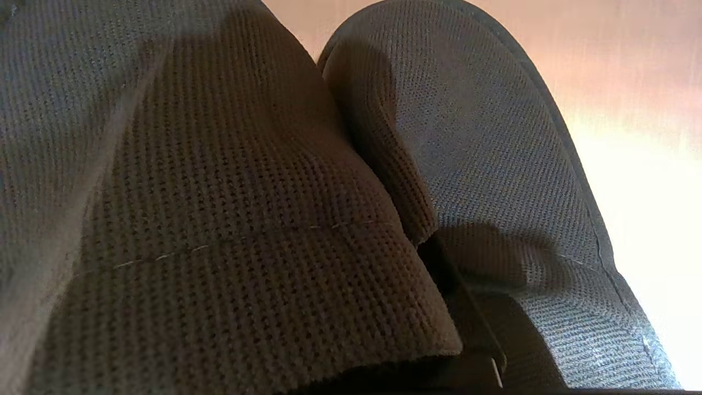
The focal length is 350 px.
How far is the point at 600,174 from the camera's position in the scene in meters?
0.308

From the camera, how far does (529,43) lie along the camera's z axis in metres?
0.294

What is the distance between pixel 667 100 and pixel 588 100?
6.8cm

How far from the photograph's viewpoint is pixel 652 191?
309mm

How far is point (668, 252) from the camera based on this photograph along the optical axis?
0.315 meters

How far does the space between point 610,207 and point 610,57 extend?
0.128 meters

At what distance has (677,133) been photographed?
30.4 centimetres

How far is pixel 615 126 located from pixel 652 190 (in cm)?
6.7

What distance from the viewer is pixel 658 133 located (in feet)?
0.996

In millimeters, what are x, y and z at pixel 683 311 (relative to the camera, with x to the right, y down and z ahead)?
(304, 106, 321)

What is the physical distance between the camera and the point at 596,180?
0.308 m

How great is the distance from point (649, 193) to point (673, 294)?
0.097 m

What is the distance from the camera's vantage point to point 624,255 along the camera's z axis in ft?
1.038

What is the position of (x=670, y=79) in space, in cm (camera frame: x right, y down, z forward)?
(27.0, -10.0, 29.7)

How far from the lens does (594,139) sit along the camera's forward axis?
0.304 meters

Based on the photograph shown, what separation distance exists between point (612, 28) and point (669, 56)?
5.4 cm

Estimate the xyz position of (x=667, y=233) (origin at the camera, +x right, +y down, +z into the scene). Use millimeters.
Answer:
(282, 34, 313)

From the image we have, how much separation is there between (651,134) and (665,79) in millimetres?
46
